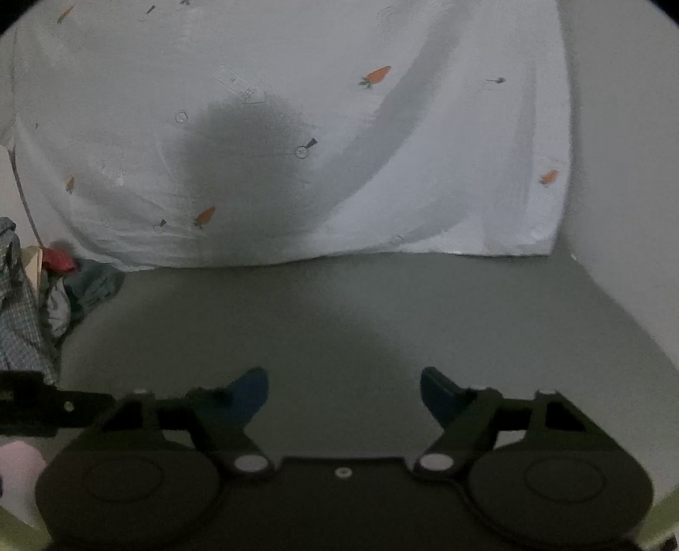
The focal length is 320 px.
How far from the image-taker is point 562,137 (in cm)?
56.7

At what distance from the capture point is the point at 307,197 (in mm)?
650

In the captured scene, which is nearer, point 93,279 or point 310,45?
point 310,45

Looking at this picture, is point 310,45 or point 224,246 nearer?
point 310,45

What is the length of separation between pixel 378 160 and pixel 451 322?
1.199 feet

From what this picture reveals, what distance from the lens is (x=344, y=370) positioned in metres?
0.47

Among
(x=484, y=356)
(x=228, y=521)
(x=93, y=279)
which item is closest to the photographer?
(x=228, y=521)

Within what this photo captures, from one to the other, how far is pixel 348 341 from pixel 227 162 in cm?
45.0

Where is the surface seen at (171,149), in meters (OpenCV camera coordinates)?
(-0.395, -0.326, 0.576)

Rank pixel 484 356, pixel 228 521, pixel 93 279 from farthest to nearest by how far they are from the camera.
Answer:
pixel 93 279 > pixel 484 356 > pixel 228 521

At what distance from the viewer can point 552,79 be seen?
0.50 metres

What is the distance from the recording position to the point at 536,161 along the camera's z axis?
607 mm

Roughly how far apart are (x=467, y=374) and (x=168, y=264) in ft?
2.46

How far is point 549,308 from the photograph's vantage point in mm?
566

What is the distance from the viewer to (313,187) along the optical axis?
63.9 cm

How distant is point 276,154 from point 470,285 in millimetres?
497

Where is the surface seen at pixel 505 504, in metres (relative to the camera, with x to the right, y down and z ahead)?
(0.027, 0.036, 0.040)

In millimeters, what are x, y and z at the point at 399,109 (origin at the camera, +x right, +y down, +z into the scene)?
(110, -383, 564)

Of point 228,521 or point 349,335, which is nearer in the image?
point 228,521

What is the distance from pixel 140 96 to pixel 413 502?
2.742 feet

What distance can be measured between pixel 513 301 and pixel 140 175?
0.89m

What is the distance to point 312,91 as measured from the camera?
1.770 feet

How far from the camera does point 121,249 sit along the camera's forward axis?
2.301 ft
